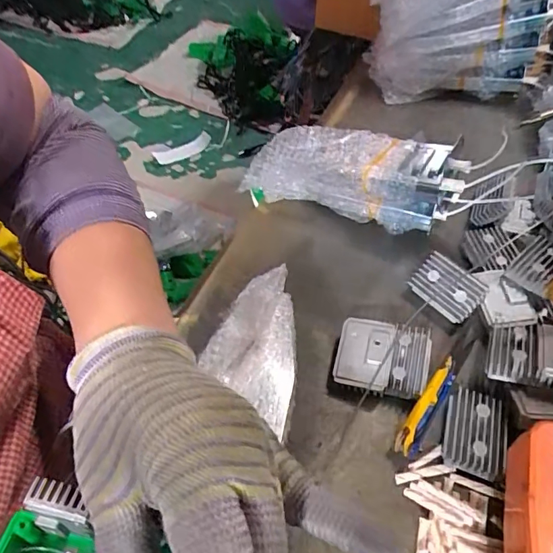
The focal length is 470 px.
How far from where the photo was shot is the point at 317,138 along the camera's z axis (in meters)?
0.389

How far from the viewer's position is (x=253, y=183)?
382 mm

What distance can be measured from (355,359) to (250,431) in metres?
0.128

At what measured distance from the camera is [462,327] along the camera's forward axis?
32.2 cm

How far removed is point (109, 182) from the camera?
0.309 metres

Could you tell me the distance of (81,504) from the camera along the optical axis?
206mm

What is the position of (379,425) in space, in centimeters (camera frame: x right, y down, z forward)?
(6.2, 9.1, 28.3)

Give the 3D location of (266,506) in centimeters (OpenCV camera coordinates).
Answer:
(-0.3, 7.8, 15.8)

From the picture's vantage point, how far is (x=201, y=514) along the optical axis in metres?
0.142

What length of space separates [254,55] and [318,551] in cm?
169.4

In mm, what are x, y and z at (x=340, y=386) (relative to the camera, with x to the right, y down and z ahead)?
(40, 68, 291)

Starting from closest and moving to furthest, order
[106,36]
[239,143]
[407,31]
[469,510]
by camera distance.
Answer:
[469,510] < [407,31] < [239,143] < [106,36]

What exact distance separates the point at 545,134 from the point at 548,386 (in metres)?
0.275

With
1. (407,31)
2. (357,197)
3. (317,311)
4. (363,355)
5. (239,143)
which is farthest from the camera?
(239,143)

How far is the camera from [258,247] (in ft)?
1.213

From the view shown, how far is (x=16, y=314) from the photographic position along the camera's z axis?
0.256 meters

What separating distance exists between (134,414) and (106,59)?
196.3cm

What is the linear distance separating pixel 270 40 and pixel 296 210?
1.387 metres

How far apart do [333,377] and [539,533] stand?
130 millimetres

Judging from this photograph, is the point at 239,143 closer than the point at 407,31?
No

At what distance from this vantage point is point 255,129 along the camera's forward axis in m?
1.597

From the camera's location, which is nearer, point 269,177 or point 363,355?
point 363,355

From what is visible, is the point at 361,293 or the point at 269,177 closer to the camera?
the point at 361,293
